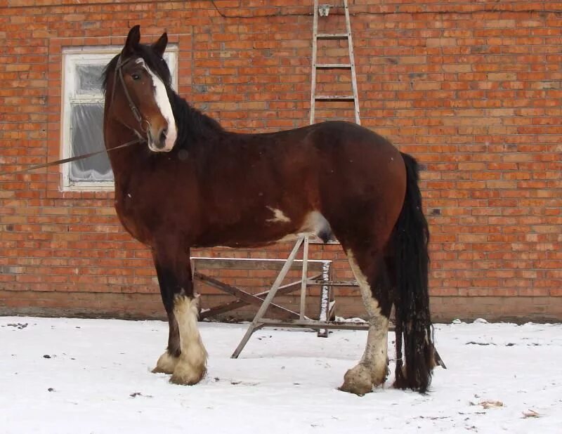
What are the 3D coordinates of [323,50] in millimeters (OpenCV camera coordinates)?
(501, -1960, 7395)

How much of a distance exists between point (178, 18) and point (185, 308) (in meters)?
4.51

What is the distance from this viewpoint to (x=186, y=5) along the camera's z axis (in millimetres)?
7605

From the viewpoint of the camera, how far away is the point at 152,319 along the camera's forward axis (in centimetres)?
745

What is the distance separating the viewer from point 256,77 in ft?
24.5

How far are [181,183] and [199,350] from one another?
1167mm

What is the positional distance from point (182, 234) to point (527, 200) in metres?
4.48

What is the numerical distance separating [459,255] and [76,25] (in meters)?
5.39

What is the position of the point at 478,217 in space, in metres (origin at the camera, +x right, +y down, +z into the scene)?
(2.26, 0.00, 7.16)

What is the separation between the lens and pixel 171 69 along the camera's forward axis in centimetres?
767

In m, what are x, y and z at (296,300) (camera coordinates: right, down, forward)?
(0.18, 0.96, 7.25)

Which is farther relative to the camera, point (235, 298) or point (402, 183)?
point (235, 298)

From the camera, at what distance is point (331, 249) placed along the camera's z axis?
285 inches

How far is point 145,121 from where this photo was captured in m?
4.20

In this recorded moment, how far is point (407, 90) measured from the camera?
7.30 meters

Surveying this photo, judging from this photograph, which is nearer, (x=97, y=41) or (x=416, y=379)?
(x=416, y=379)

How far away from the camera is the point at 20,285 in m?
7.70

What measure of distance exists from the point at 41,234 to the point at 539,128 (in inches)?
238

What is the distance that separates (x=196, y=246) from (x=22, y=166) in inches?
167

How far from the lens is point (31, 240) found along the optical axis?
25.3 feet

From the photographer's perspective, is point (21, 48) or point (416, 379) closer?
point (416, 379)
